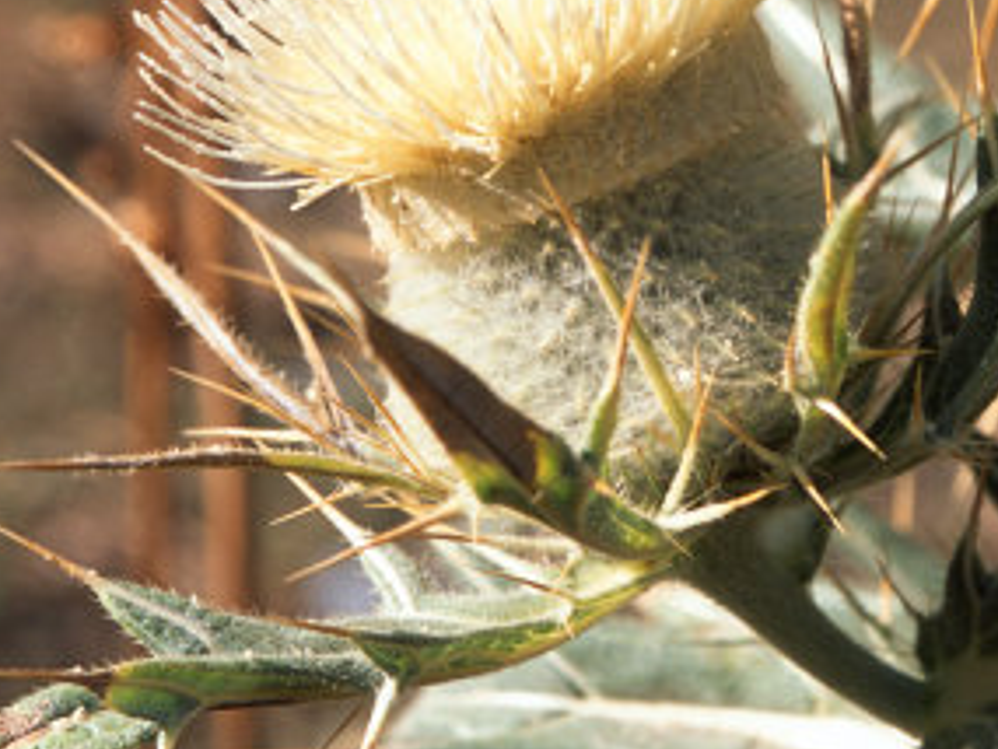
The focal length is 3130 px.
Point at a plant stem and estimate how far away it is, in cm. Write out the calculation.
Location: (793, 614)
Opposite edges: (712, 526), (915, 729)
Size in pixels = √((915 − 712)² + (729 − 526)²) = 287 px
Physical size ≈ 1.9 cm
Depth = focal length × physical size ÷ size in pixels = 3130 × 1.9 ÷ 287 = 20.7 cm
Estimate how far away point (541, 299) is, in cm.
20.4
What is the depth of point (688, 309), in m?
0.20
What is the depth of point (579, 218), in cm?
20.5
